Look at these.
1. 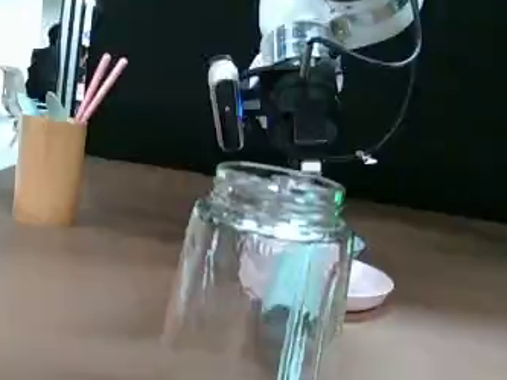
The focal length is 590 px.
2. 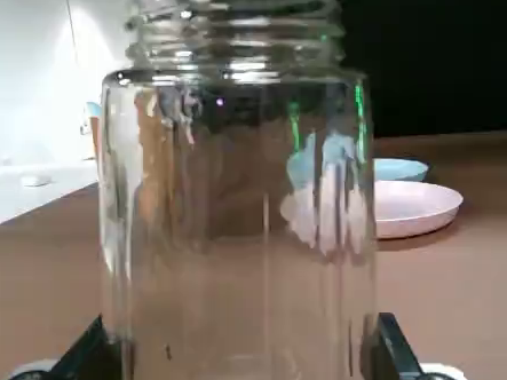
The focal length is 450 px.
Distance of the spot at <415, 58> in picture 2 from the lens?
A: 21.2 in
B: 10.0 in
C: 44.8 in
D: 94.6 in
C

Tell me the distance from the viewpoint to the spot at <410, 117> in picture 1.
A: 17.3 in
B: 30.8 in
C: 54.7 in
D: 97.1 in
C

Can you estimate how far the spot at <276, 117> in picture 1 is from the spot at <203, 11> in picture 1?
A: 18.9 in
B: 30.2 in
B

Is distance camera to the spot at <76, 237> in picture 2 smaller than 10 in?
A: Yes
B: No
B

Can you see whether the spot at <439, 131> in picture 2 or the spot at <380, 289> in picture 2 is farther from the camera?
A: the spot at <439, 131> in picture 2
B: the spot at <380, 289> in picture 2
A

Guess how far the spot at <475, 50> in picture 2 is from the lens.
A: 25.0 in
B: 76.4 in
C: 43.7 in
C

